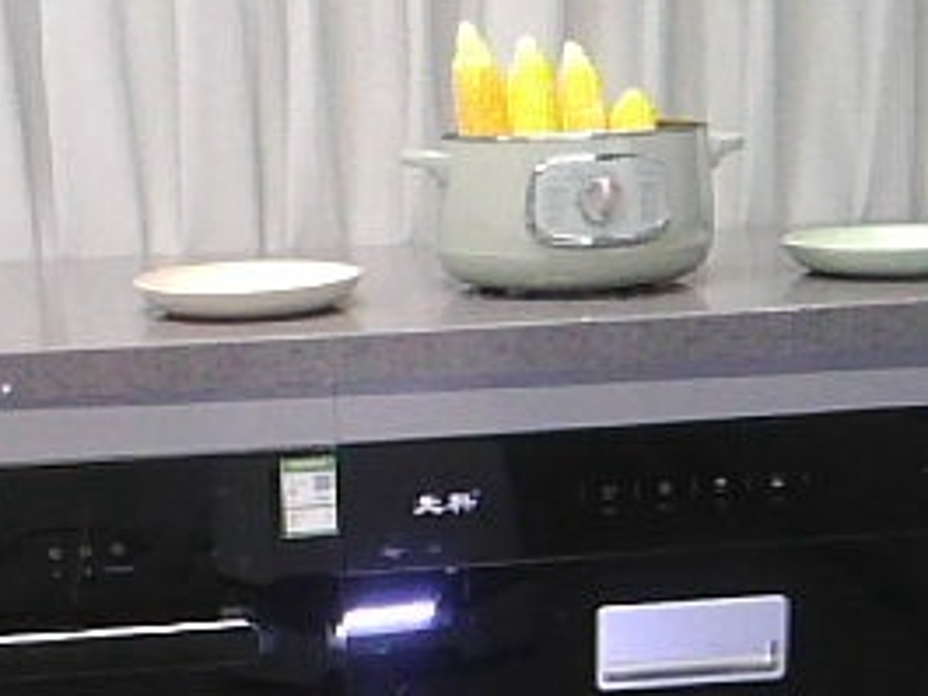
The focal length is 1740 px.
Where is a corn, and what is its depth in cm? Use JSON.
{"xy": [478, 89], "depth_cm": 149.6}
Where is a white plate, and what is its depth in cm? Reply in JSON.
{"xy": [859, 253], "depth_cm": 148.3}
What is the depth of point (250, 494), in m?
1.38
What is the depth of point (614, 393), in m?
1.39
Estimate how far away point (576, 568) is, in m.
1.43
